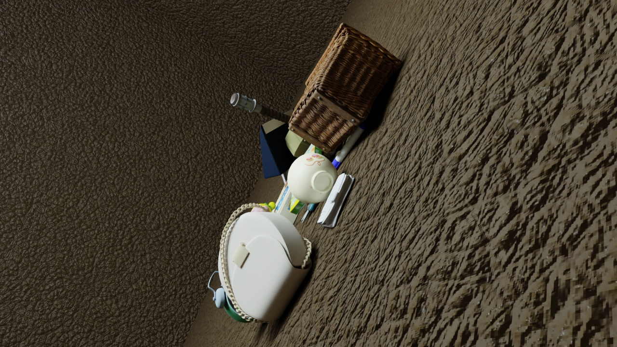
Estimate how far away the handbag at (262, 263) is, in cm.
96.1
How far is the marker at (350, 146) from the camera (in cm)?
105.9
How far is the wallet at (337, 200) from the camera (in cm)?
92.7
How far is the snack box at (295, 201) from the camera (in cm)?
118.6
